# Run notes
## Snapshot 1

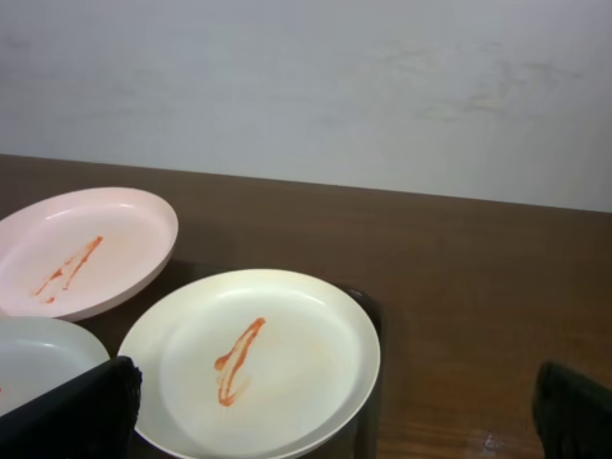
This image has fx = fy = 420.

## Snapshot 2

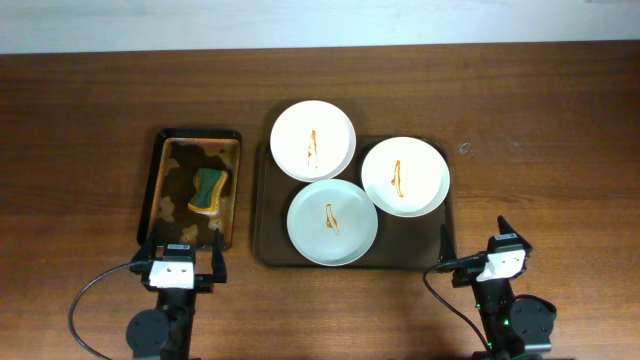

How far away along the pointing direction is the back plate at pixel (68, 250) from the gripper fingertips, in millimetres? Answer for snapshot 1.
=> 286 millimetres.
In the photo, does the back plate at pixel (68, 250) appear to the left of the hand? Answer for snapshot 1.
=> Yes.
